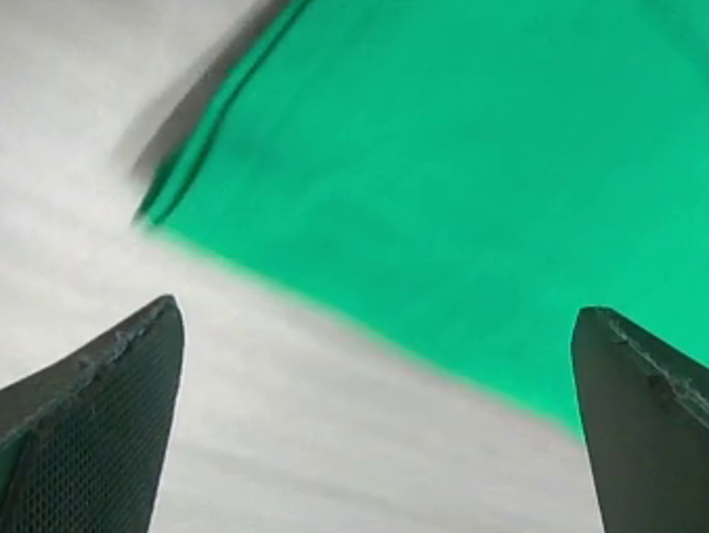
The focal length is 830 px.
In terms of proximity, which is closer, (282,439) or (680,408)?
(680,408)

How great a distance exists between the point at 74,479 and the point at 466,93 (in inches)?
6.82

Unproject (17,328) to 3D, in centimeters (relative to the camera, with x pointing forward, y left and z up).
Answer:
(24.6, 9.7, -1.8)

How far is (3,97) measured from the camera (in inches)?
8.04

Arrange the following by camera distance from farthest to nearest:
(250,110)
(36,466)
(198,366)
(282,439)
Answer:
(282,439)
(198,366)
(250,110)
(36,466)

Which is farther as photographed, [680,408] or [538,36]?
[538,36]

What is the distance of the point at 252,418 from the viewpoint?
297mm

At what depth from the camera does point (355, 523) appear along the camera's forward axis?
0.353 metres

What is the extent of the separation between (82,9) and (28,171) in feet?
0.152

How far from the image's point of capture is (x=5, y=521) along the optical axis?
0.082 metres

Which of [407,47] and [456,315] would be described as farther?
[456,315]

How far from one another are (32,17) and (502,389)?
0.709 ft

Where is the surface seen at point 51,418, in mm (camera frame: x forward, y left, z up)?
(93, 33, -16)

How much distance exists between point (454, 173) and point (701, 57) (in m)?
0.091

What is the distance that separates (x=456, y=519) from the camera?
14.74 inches

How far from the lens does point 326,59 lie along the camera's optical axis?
0.726 feet

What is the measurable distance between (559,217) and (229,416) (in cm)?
13.3

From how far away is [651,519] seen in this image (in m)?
0.106

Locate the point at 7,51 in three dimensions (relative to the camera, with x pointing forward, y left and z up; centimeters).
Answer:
(19.8, 8.3, 5.1)

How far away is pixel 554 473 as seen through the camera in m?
0.376

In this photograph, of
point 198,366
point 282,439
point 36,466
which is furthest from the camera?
point 282,439

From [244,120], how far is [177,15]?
0.034 meters

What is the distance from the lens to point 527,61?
24.0cm
